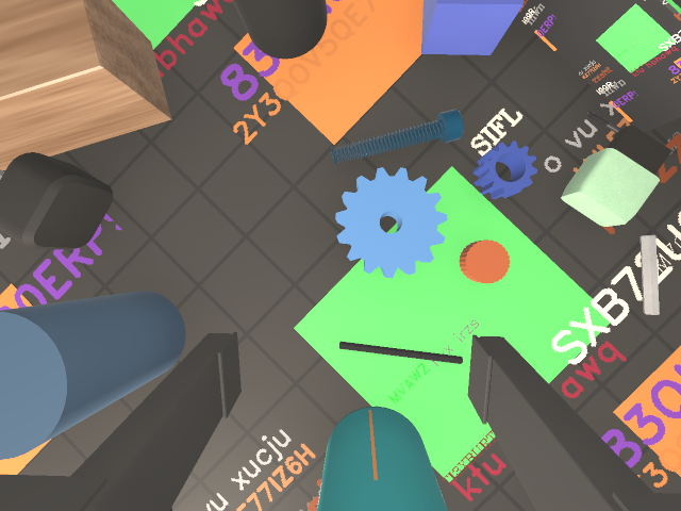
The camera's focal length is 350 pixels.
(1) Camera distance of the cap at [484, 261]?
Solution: 178 millimetres
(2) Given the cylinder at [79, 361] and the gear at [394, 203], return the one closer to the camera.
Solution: The cylinder
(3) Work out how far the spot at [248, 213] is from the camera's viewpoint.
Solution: 196 millimetres
